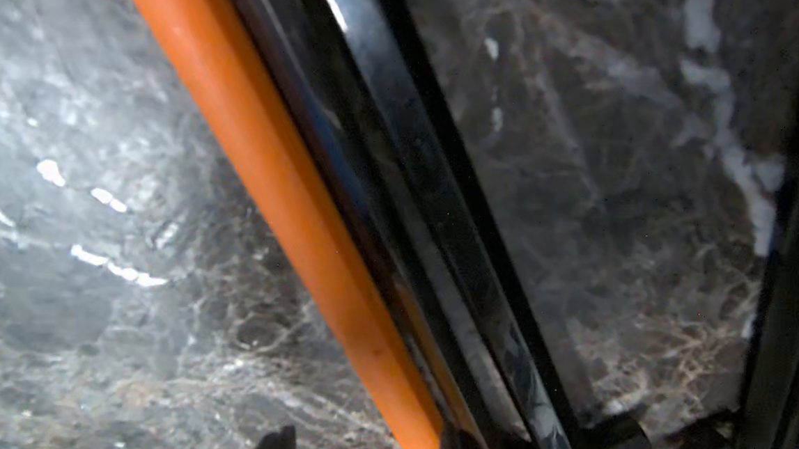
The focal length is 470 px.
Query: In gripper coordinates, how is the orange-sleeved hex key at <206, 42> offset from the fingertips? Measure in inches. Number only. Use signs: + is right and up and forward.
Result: [-0.9, +2.9, +0.1]
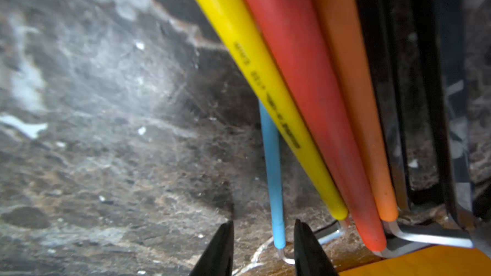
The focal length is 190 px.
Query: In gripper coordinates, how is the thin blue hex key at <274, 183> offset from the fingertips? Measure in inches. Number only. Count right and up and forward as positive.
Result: [+0.2, +1.0, +0.1]
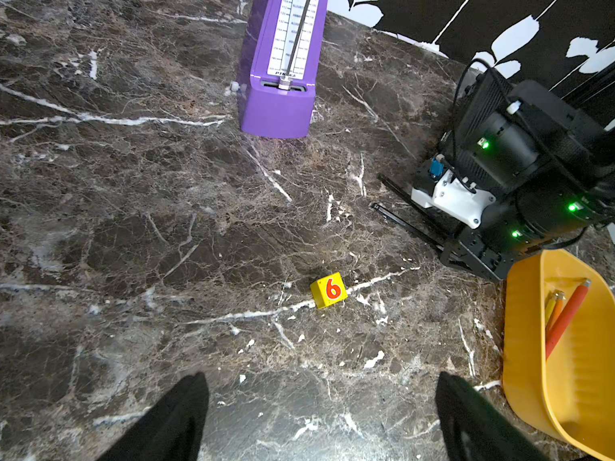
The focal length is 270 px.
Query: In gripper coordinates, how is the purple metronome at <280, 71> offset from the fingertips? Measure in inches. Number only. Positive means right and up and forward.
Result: [-2.0, +4.1, +11.1]
